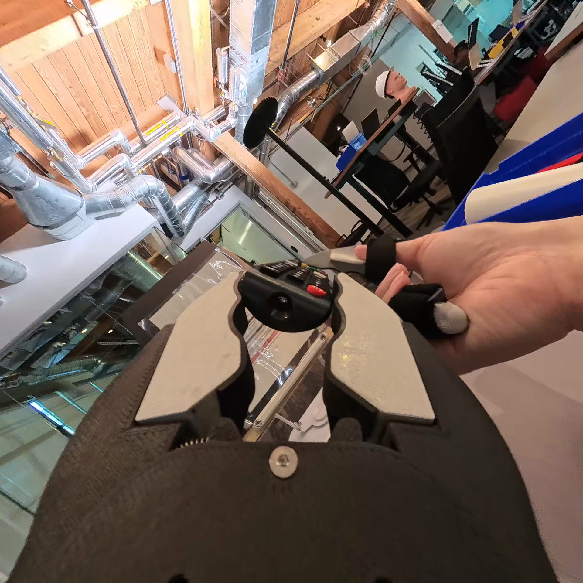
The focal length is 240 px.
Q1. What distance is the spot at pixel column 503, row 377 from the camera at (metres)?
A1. about 0.296 m

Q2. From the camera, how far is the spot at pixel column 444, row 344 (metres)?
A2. about 0.132 m

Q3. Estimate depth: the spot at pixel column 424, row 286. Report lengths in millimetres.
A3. about 132 mm

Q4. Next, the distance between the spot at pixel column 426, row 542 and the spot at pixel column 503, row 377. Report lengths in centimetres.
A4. about 35.2 cm

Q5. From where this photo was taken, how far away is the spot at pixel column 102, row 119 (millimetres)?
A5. about 2568 mm

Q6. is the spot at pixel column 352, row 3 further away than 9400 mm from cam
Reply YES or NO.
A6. NO

